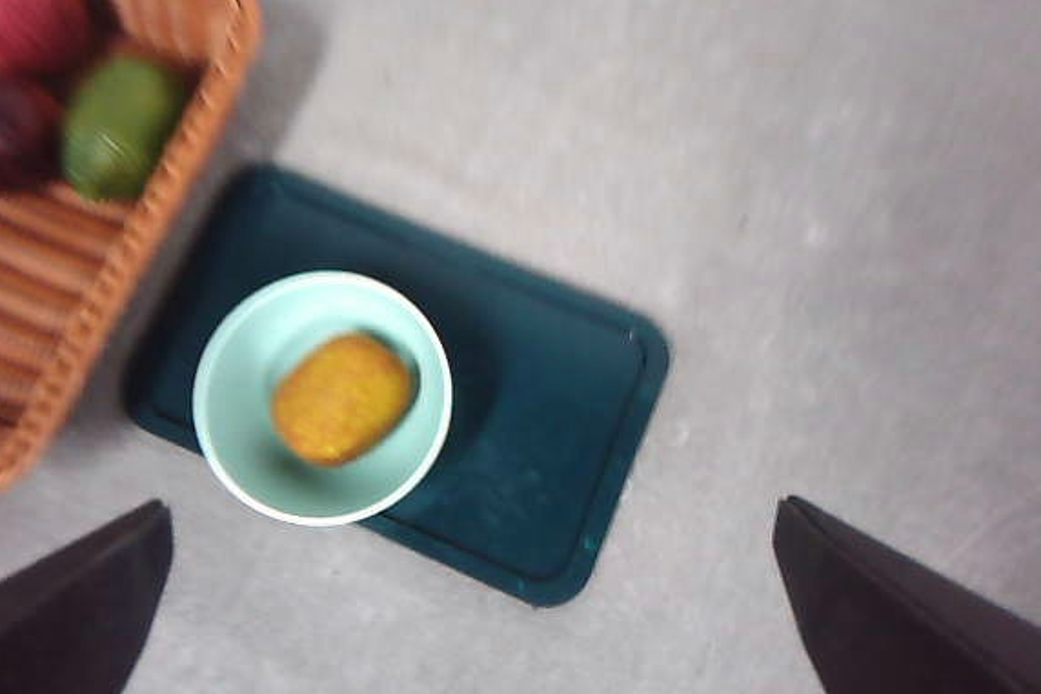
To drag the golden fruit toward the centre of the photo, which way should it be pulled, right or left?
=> right
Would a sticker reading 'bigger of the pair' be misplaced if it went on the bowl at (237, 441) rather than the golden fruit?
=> no
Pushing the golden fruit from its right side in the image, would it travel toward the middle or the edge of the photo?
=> the edge
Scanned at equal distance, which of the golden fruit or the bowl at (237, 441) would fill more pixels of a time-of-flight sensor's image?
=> the bowl
